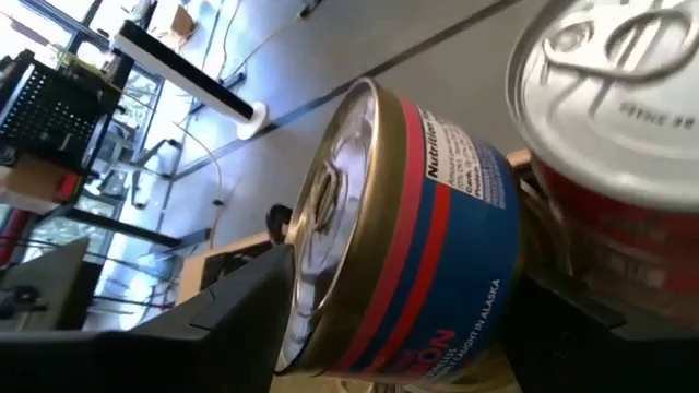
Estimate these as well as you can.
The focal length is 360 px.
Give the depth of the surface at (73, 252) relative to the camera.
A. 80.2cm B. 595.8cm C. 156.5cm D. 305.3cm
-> A
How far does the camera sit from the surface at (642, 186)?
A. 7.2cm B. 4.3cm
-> A
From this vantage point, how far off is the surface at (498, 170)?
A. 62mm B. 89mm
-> B
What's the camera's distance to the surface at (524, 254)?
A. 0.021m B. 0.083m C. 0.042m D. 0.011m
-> B
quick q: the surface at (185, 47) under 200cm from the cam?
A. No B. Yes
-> A
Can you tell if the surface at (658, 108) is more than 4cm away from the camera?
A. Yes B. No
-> A
